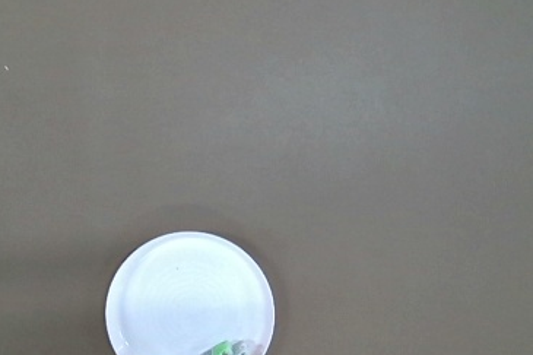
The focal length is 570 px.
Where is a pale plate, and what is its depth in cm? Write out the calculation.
Location: (189, 291)
Edge pixels: (105, 314), (273, 314)
Span in the image = 273 − 105 = 168 px
True span ≈ 18.4 cm
Depth = focal length × true span ÷ span in the image = 570 × 18.4 ÷ 168 = 62.4 cm
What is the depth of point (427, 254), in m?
0.624
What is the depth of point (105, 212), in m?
0.626
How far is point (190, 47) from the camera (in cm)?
61.1
